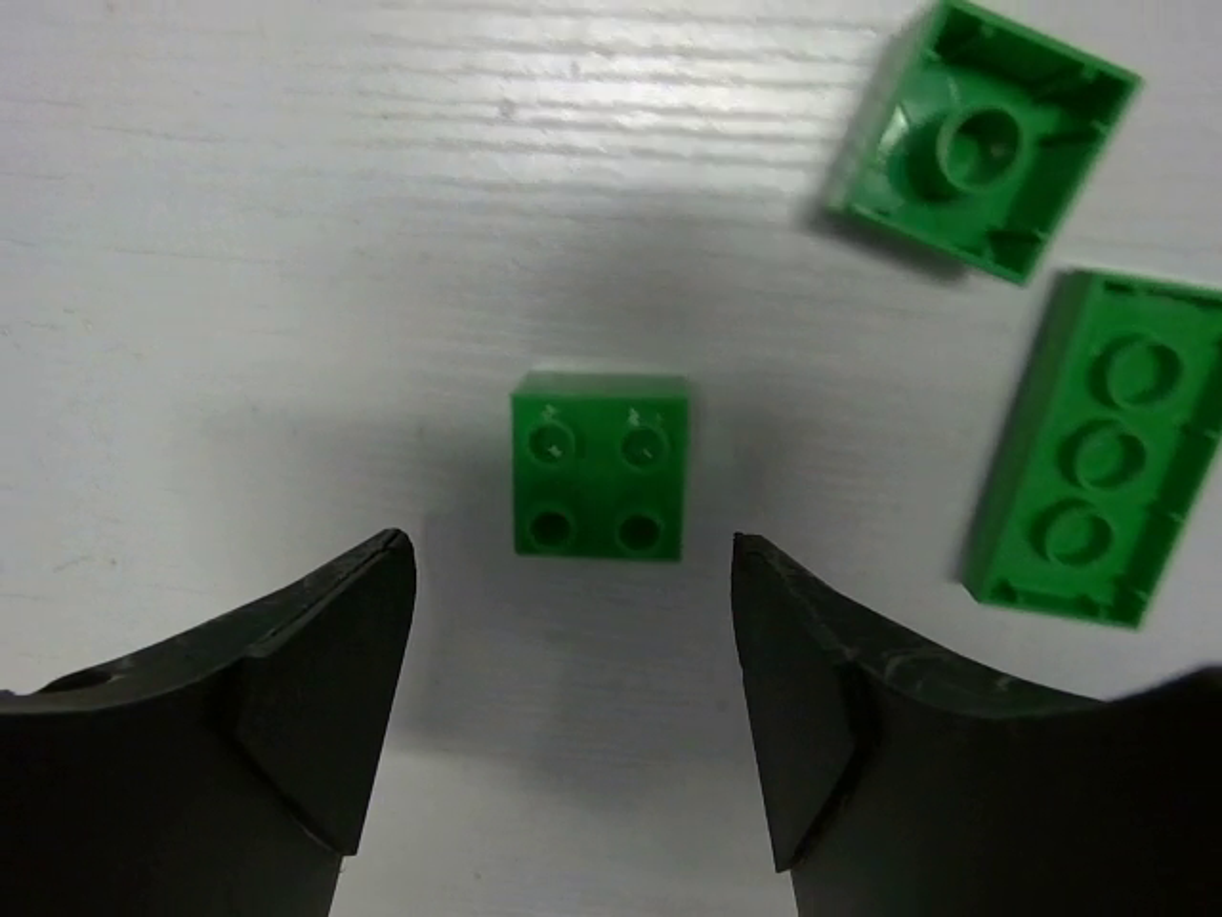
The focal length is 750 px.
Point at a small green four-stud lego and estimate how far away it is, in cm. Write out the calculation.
Pixel: (598, 467)
Opposite edges: (512, 466), (686, 466)
Span in pixels = 686 − 512 = 174 px
Physical span ≈ 3.1 cm
Depth = focal length × physical span ÷ span in pixels = 750 × 3.1 ÷ 174 = 13.4 cm
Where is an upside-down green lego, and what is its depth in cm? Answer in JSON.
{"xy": [984, 138], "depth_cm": 11.5}
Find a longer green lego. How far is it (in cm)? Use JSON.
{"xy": [1098, 449], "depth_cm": 13.8}
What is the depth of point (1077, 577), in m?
0.147
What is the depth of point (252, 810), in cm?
8.1
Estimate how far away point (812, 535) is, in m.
0.156
